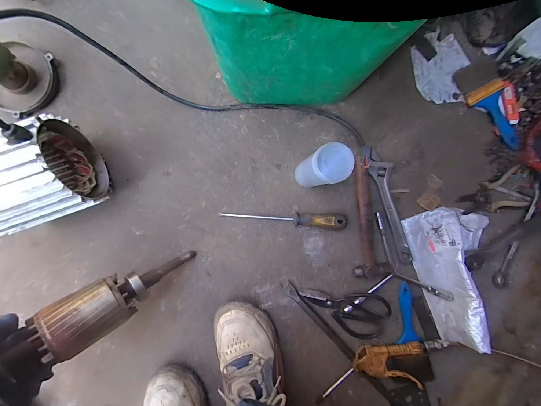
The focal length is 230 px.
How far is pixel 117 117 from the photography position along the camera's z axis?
44.9 centimetres

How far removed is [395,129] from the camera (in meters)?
0.500

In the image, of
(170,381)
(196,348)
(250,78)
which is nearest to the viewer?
(250,78)

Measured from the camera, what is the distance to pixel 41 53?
433 mm

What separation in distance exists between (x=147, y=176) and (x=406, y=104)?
0.561m

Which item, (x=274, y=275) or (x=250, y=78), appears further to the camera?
(x=274, y=275)

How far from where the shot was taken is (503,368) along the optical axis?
0.444 meters

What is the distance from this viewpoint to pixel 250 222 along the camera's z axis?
0.467m

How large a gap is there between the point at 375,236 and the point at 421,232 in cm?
9.9

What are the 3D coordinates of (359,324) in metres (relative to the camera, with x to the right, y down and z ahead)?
(0.185, 0.251, 0.480)

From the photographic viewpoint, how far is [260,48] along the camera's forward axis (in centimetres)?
29.0

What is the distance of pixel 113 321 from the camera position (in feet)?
1.095

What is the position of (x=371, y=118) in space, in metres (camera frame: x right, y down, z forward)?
(0.217, -0.183, 0.500)

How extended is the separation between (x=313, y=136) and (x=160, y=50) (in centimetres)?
35.1

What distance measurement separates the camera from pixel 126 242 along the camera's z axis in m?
0.455

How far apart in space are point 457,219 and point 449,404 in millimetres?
383

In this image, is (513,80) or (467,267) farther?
(513,80)

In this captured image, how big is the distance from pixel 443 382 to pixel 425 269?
24.3cm

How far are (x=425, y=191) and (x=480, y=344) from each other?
0.953 feet

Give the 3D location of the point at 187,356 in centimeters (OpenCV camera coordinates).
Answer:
(-16.6, 30.7, 46.2)

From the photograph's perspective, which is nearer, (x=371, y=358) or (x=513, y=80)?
(x=371, y=358)

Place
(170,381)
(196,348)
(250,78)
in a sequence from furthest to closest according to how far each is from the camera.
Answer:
(196,348) → (170,381) → (250,78)

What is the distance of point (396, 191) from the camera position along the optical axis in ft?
1.596
